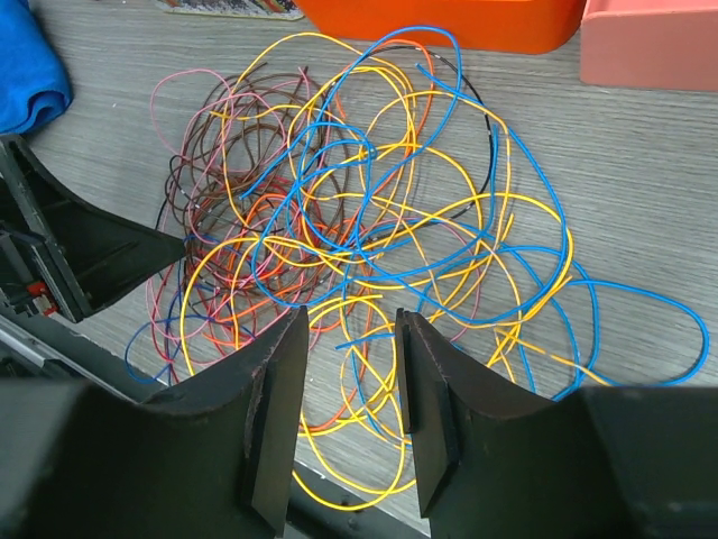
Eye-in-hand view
<question>What's the range from the camera to the spot at (278, 190)?</question>
<answer>319 mm.</answer>
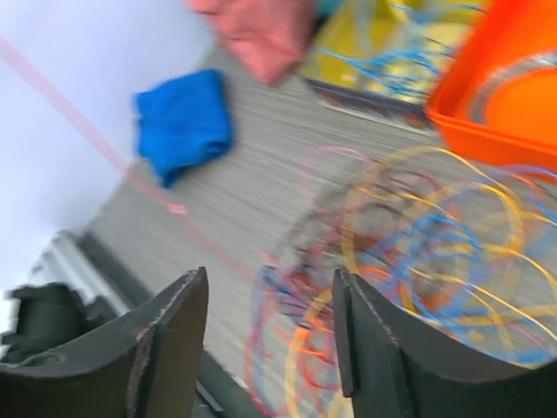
<question>What's the range from the camera to the spot at (79, 186)?</question>
<answer>770 mm.</answer>
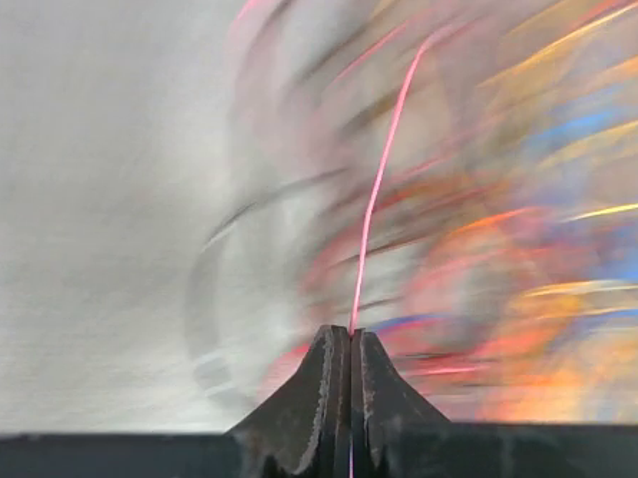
<question>What's the range from the camera to the spot at (241, 183)?</question>
<answer>217 mm.</answer>
